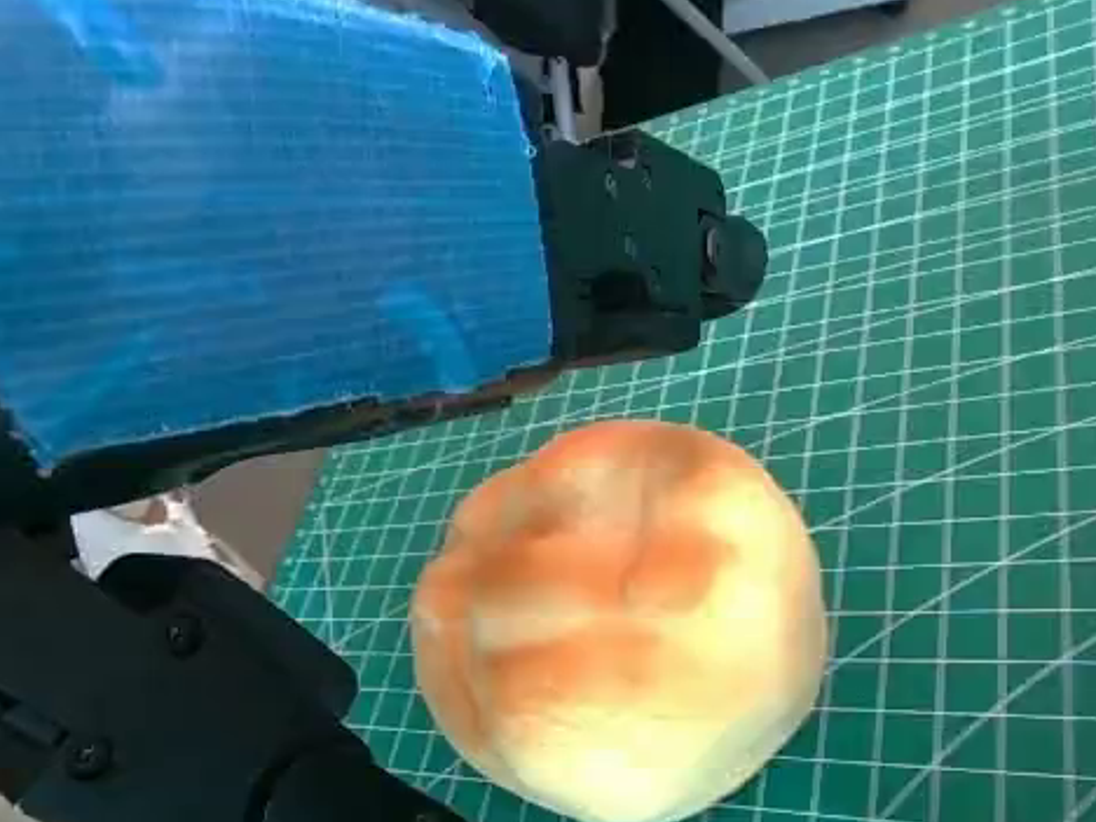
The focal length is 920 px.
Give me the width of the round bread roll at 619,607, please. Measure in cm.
Just about 7.2 cm.

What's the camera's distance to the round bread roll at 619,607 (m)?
0.145 m, roughly.

